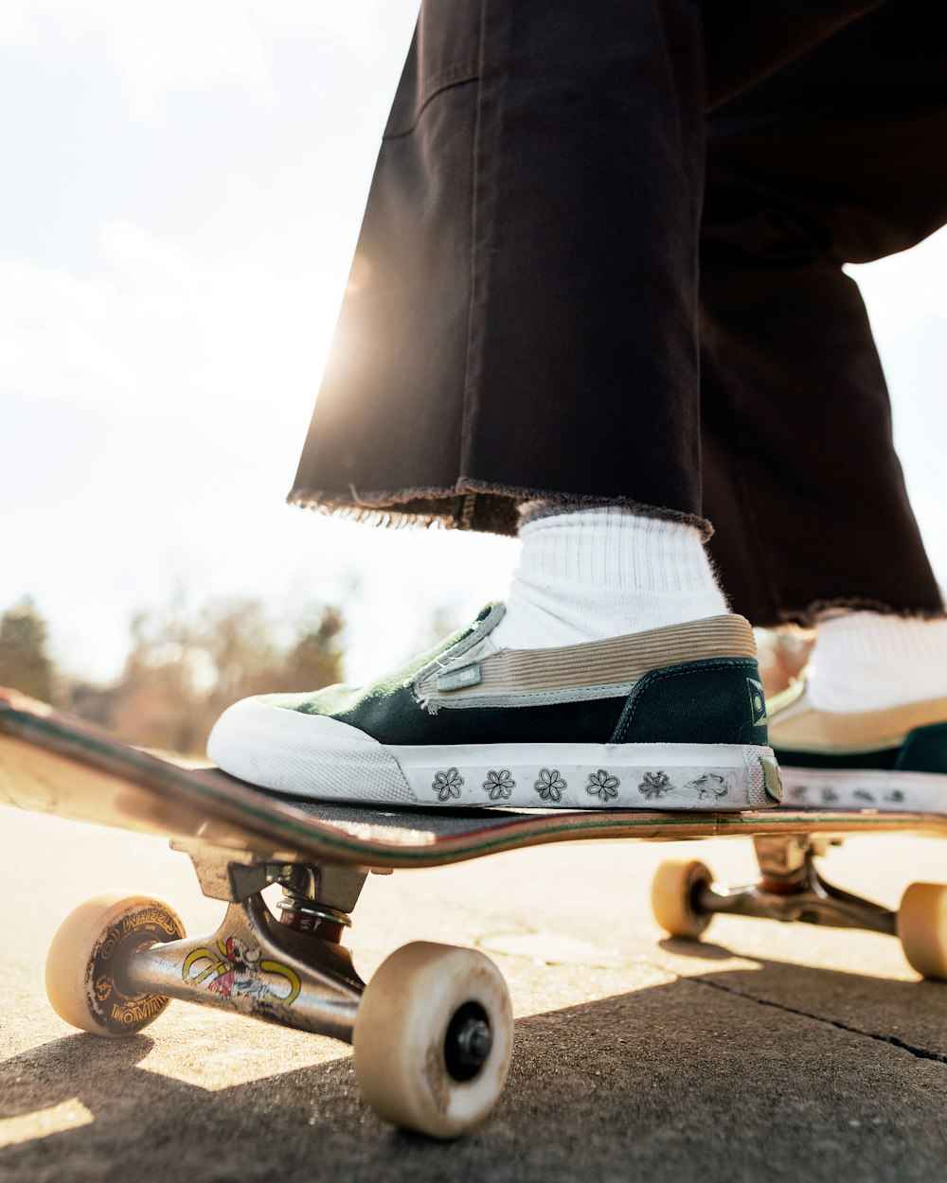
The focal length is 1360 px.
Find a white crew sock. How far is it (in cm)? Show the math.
Pixel: (605, 580)
Opposite edges: (508, 594), (709, 563)
Size in the image = √((709 − 508)² + (594 − 563)²) = 203 px
True size ≈ 8.9 cm
Distance from the camera = focal length × true size / size in the image = 1360 × 8.9 / 203 = 59.6 cm
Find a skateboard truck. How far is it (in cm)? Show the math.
Pixel: (298, 983)
Opposite edges: (71, 916), (508, 1044)
Size in the image = √((508 − 71)² + (1044 − 916)²) = 455 px
True size ≈ 17.2 cm
Distance from the camera = focal length × true size / size in the image = 1360 × 17.2 / 455 = 51.4 cm
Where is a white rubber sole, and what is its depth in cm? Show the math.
Pixel: (487, 769)
Opposite edges: (207, 750), (776, 788)
Size in the image = √((776 − 207)² + (788 − 750)²) = 570 px
True size ≈ 23.2 cm
Distance from the camera = focal length × true size / size in the image = 1360 × 23.2 / 570 = 55.4 cm
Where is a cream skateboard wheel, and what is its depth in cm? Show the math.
Pixel: (434, 1037)
Opposite edges: (424, 1132), (443, 945)
Size in the image = √((443 − 424)² + (1132 − 945)²) = 188 px
True size ≈ 6.4 cm
Distance from the camera = focal length × true size / size in the image = 1360 × 6.4 / 188 = 46.3 cm
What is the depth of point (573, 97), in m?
0.608
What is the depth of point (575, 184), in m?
0.600
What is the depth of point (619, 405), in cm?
58.2
